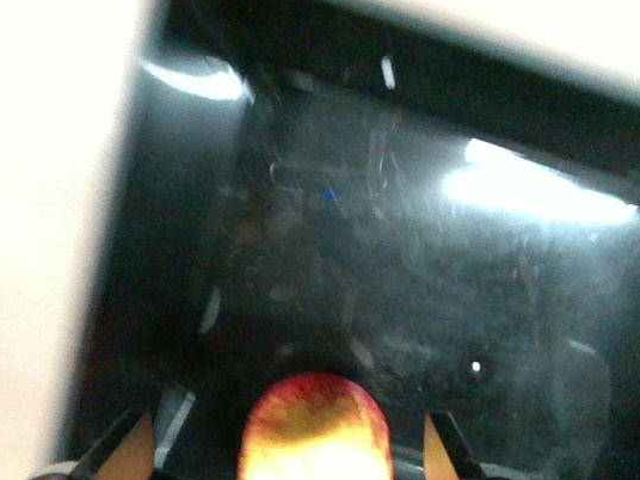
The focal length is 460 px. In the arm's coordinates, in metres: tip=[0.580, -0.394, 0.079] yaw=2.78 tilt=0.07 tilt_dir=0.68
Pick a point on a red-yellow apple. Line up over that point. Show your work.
Red-yellow apple: pixel (317, 457)
Where the gripper would land: (298, 383)
Error right in the picture ≈ 0.009 m
Error up in the picture ≈ -0.018 m
Picture right, in the arm's axes = (cos(yaw), sin(yaw)) = (cos(2.78), sin(2.78)) = (-0.935, 0.354)
Picture up, in the arm's axes = (-sin(yaw), cos(yaw)) = (-0.354, -0.935)
Move = error right × picture right + error up × picture up = 0.009 × (-0.935, 0.354) + (-0.018) × (-0.354, -0.935) = (-0.002, 0.020) m
New position = tip + move = (0.580, -0.394) + (-0.002, 0.020) = (0.578, -0.374) m
Distance to move = √((-0.002)² + 0.020²) = 0.02010 m
Lined up to begin with (within 0.02 m)? 0.02010 ≥ 0.02, so no
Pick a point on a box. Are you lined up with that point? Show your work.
Box: pixel (410, 269)
Where the gripper would land: (298, 383)
Error right in the picture ≈ 0.054 m
Error up in the picture ≈ 0.047 m
Picture right, in the arm's axes = (cos(yaw), sin(yaw)) = (cos(2.78), sin(2.78)) = (-0.935, 0.354)
Picture up, in the arm's axes = (-sin(yaw), cos(yaw)) = (-0.354, -0.935)
Move = error right × picture right + error up × picture up = 0.054 × (-0.935, 0.354) + 0.047 × (-0.354, -0.935) = (-0.067, -0.025) m
New position = tip + move = (0.580, -0.394) + (-0.067, -0.025) = (0.513, -0.419) m
Distance to move = √((-0.067)² + (-0.025)²) = 0.072 m
Lined up (within 0.02 m)? 0.072 ≥ 0.02, so no
